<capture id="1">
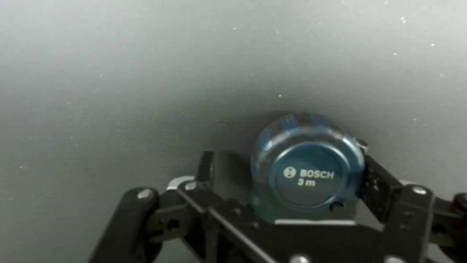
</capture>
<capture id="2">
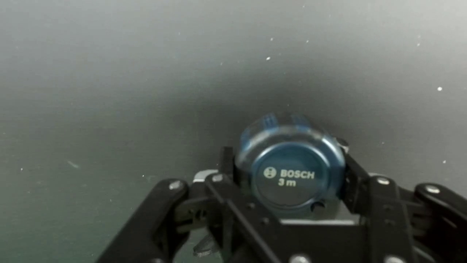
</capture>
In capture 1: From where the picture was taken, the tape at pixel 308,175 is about 14.3 cm away.
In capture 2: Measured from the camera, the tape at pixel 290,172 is 13.9 cm away.
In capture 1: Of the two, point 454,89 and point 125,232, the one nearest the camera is point 125,232.
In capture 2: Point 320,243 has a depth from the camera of 8.6 cm.
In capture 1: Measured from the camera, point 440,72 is 16.0 cm away.
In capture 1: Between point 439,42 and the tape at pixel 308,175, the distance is 11.0 cm.
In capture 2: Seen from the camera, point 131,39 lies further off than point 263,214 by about 10.3 cm.
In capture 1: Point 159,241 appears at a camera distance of 11.4 cm.
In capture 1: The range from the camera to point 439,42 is 15.5 cm.
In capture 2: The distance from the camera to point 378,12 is 17.4 cm.
